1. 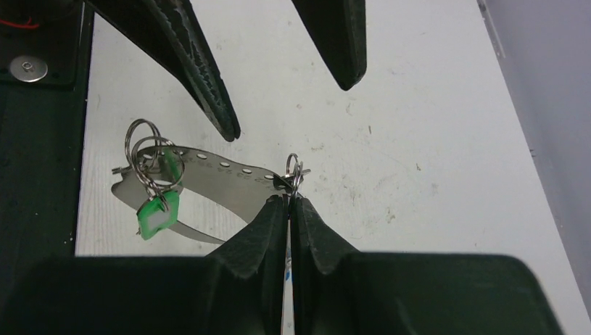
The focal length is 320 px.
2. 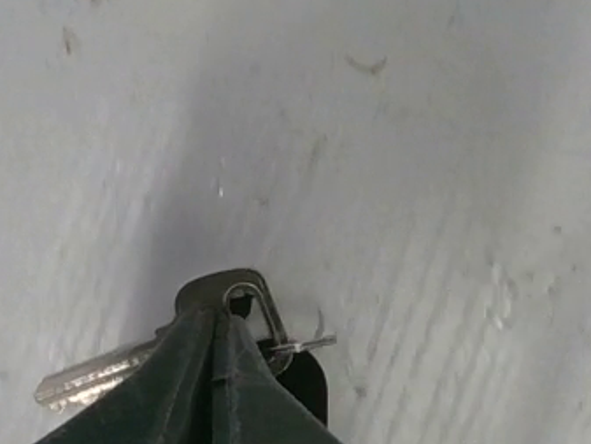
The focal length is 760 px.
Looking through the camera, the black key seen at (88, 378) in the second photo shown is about 154 mm away.
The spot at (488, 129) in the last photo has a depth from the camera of 154 mm.
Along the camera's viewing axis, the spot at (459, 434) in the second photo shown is 159 mm out.
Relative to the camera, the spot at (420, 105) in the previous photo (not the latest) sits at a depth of 508 mm.
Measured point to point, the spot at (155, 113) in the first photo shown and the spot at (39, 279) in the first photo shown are 342 mm apart.
